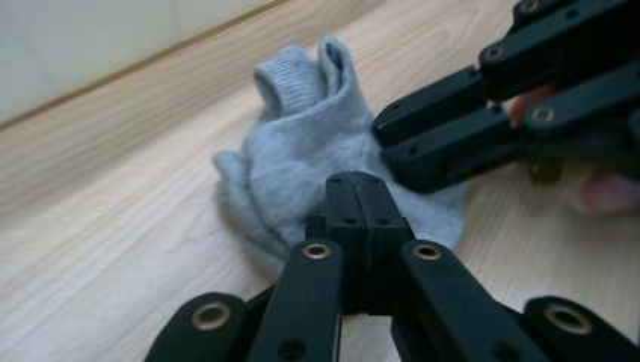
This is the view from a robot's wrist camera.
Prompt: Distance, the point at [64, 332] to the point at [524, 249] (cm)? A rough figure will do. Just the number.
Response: 16

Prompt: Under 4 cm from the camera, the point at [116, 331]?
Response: No

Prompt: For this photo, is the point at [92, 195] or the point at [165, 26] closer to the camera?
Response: point at [92, 195]

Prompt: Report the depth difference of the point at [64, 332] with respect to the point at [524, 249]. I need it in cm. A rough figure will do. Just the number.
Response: -4

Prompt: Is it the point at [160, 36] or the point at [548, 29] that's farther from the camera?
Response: point at [160, 36]

